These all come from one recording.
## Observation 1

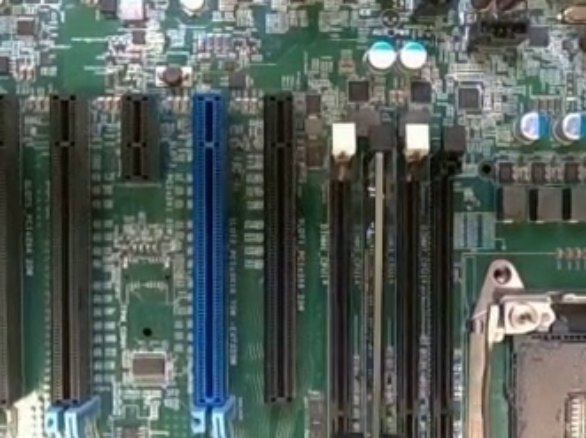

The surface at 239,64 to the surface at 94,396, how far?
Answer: 0.109 m.
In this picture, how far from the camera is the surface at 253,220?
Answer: 0.210 m.
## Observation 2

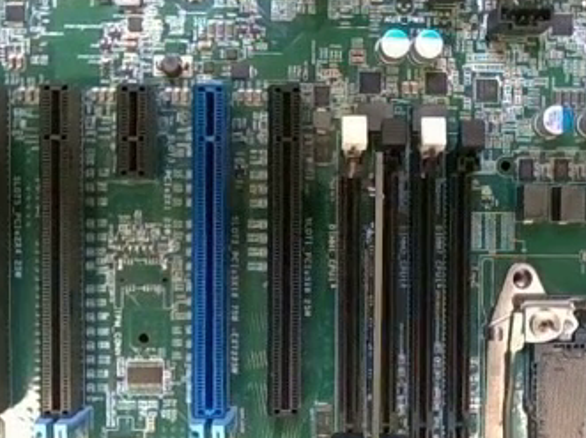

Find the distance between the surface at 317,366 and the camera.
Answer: 0.196 m.
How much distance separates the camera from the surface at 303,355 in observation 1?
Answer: 0.210 m.
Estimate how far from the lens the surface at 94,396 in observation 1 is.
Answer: 0.209 m.
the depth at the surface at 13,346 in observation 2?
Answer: 0.196 m.
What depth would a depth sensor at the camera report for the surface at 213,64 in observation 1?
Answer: 0.211 m.
